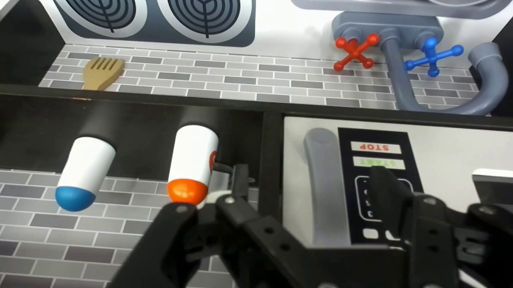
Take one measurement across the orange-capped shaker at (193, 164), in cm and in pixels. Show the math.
Actual size ~ 3.0 cm
Endpoints: (171, 160), (212, 168)
Size in pixels = sqrt((212 - 171)**2 + (168 - 160)**2) = 42 px
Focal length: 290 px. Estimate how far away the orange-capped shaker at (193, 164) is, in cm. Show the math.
Depth = focal length * actual size / size in pixels = 290 * 3.0 / 42 = 20.7 cm
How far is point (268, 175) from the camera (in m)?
0.180
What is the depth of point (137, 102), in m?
0.204
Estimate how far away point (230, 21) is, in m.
0.377
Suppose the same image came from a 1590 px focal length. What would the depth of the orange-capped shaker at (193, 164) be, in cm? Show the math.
Depth = focal length * actual size / size in pixels = 1590 * 3.0 / 42 = 113.6 cm
